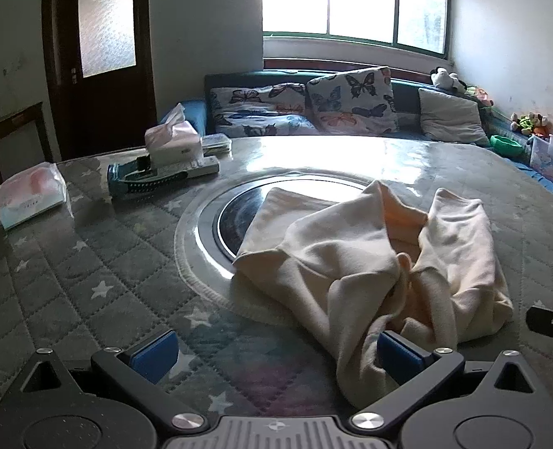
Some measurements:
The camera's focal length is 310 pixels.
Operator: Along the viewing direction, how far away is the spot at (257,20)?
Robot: 183.3 cm
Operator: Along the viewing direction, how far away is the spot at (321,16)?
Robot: 242.8 cm
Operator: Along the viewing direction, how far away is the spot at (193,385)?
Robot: 18.0 cm
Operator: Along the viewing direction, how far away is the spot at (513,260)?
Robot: 29.4 cm
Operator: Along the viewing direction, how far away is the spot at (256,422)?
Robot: 5.6 cm
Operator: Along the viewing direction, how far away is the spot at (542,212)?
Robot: 41.2 cm
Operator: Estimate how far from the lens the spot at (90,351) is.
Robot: 19.6 cm
